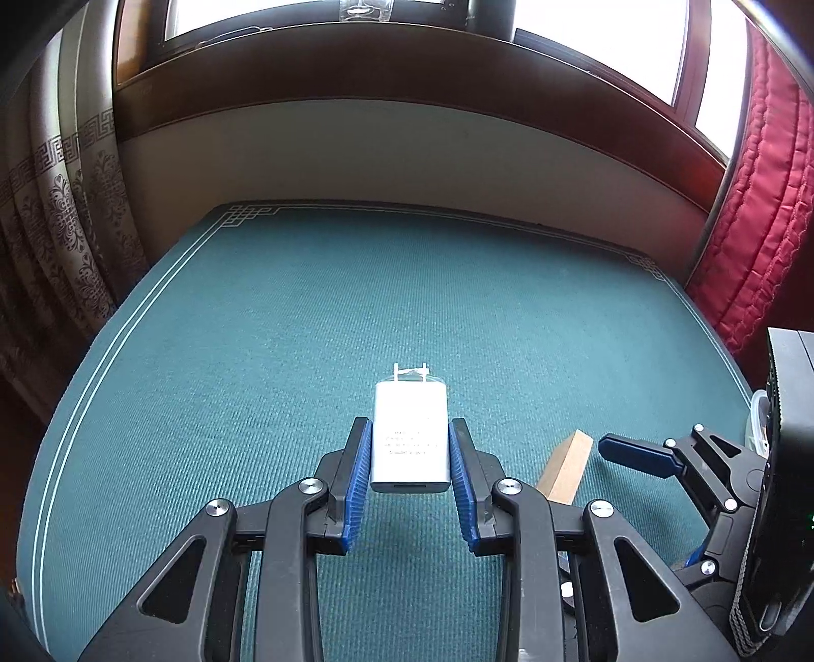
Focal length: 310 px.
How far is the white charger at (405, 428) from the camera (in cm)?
11.7
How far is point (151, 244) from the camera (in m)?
0.425
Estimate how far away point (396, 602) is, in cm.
10.9
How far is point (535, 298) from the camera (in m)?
0.287
